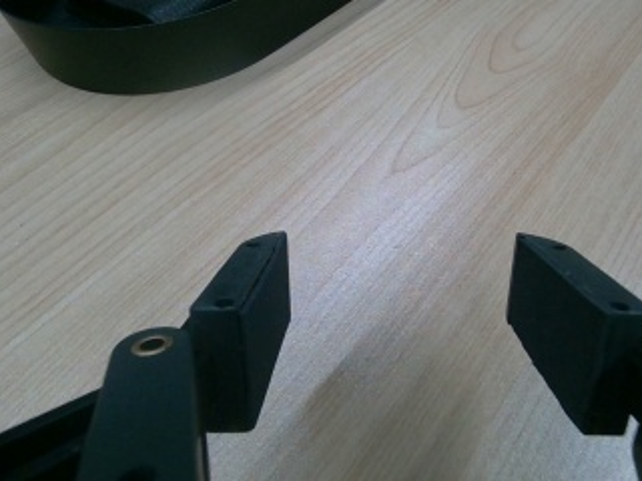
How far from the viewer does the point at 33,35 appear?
0.196 meters

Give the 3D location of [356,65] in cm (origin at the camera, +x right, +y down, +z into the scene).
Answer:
(1.7, -8.2, 20.3)

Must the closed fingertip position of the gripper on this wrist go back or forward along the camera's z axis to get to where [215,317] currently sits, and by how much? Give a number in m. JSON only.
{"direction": "back", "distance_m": 0.041}

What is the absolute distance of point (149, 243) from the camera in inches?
6.17

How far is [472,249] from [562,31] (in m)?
0.139

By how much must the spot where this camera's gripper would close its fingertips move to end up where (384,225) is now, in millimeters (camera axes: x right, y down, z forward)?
(2, -13, 38)

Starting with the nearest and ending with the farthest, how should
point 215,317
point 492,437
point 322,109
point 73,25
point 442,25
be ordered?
point 215,317, point 492,437, point 322,109, point 442,25, point 73,25

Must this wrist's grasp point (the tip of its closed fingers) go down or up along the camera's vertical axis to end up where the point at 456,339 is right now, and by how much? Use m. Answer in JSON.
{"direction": "down", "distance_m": 0.021}

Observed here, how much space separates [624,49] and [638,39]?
1.1cm

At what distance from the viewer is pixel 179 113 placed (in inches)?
7.69

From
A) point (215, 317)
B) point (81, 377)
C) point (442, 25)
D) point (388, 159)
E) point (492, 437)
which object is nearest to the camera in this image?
point (215, 317)

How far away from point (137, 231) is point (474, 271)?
0.117 meters

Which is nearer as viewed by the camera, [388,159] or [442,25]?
[388,159]

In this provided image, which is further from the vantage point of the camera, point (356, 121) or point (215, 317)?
point (356, 121)

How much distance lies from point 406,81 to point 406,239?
8.6 cm

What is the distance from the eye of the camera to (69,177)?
0.180 metres

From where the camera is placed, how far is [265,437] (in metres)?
0.116

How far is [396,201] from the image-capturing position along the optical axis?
0.155m

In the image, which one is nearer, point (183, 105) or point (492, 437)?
point (492, 437)

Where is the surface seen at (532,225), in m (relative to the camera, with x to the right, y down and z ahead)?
(0.072, -0.005, 0.143)

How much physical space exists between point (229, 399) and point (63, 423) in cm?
2.3

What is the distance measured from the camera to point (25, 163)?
0.613 feet

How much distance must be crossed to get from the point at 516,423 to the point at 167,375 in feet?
0.299

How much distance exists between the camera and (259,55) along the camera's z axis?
0.209 m

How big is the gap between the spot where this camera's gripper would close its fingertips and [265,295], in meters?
0.042

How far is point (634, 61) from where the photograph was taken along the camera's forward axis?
184 millimetres

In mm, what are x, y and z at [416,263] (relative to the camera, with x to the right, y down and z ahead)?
(31, 7, 140)
